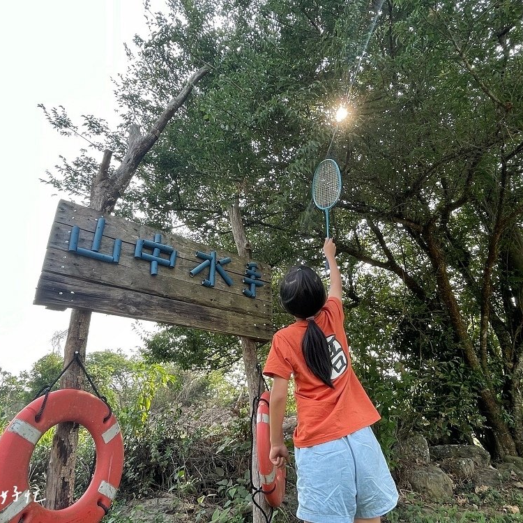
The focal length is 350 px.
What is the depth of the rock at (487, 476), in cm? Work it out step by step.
Opposite edges: (474, 476), (501, 476)
Actual size ≈ 29.5 cm
Size in pixels = 501 - 474 = 27 px
Depth = focal length * actual size / size in pixels = 350 * 29.5 / 27 = 382.4 cm
